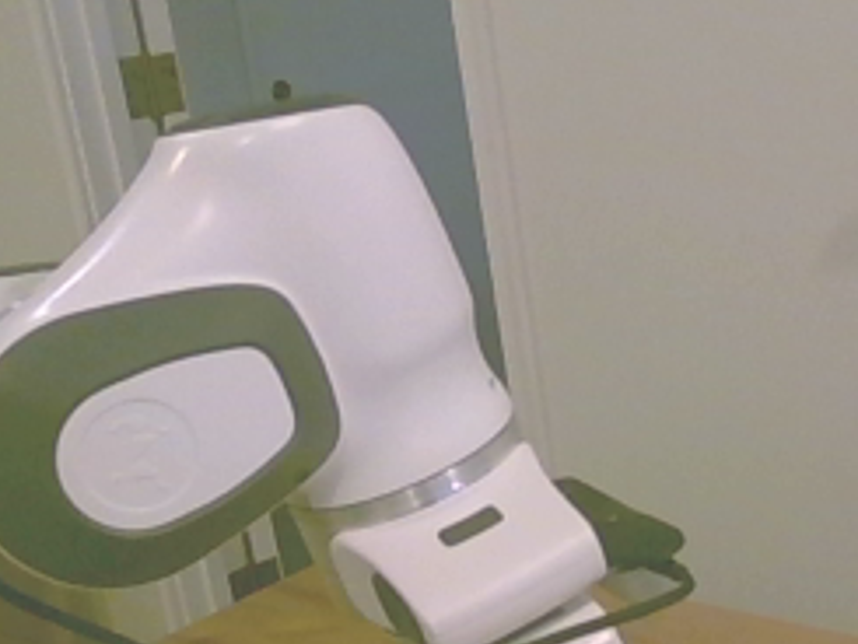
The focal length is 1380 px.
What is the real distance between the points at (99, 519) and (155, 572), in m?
0.028
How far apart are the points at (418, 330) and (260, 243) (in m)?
0.058
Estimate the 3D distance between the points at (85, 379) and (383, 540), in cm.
11.3
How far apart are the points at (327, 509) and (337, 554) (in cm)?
1.7
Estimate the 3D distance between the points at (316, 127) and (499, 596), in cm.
15.8
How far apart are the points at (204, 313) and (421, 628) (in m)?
0.117
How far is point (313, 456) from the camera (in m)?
0.429
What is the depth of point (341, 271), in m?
0.436
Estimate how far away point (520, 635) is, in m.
0.439
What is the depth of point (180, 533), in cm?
40.6
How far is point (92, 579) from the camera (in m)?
0.411
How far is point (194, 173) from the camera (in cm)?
42.5
